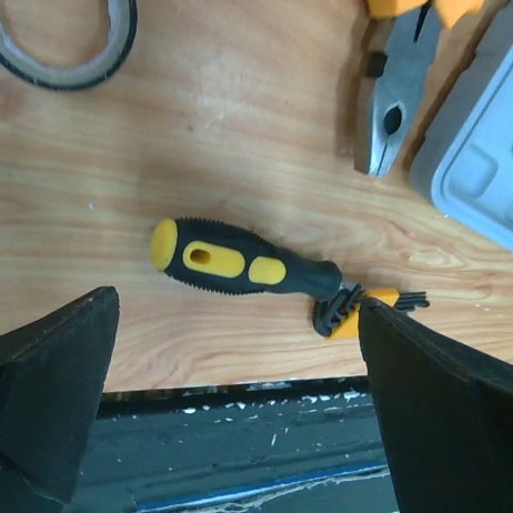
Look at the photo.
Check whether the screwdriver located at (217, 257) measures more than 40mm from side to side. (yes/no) No
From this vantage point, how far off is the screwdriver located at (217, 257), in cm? 14.9cm
